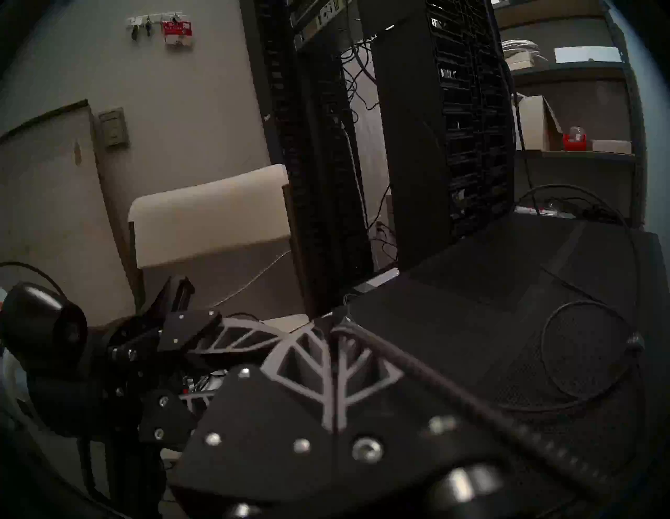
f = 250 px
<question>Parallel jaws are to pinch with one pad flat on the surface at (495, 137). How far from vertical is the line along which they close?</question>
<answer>approximately 88°</answer>
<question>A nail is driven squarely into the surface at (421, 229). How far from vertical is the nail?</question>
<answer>approximately 89°</answer>
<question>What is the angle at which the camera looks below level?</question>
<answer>approximately 21°</answer>
